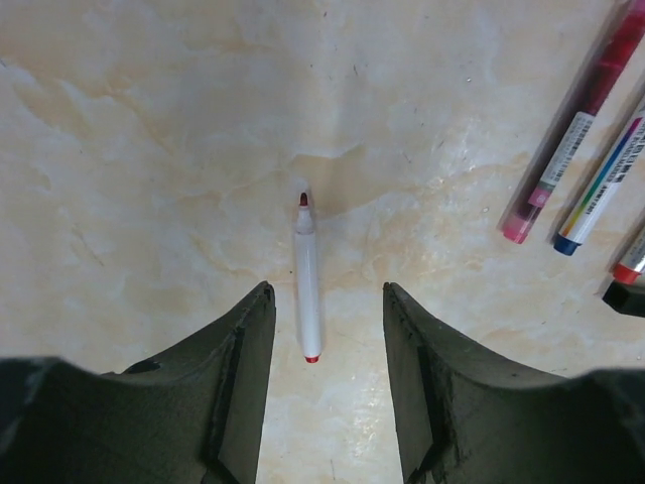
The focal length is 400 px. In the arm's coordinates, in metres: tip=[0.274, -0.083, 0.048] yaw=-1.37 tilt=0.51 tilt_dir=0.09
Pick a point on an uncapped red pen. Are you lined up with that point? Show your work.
Uncapped red pen: at (306, 272)
Where the gripper would land: (326, 255)
Gap right in the image ≈ -0.009 m
Gap up in the image ≈ -0.008 m
Image right, in the arm's axes = (cos(yaw), sin(yaw)) = (cos(-1.37), sin(-1.37)) = (0.199, -0.980)
Image up, in the arm's axes = (-sin(yaw), cos(yaw)) = (0.980, 0.199)
Move = gap right × image right + gap up × image up = -0.009 × (0.199, -0.980) + (-0.008) × (0.980, 0.199) = (-0.010, 0.007) m
New position = tip + move = (0.274, -0.083) + (-0.010, 0.007) = (0.264, -0.076) m
Length of the move = √((-0.010)² + 0.007²) = 0.012 m
Lined up (within 0.02 m)? 0.012 < 0.02, so yes
